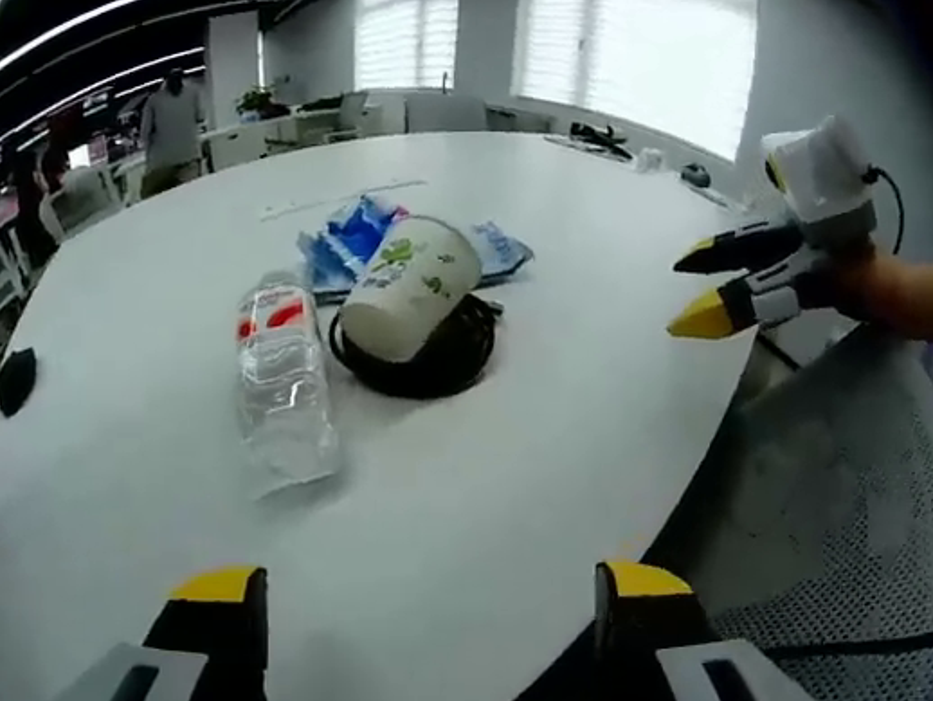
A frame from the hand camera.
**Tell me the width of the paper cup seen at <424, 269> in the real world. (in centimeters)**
5.6cm.

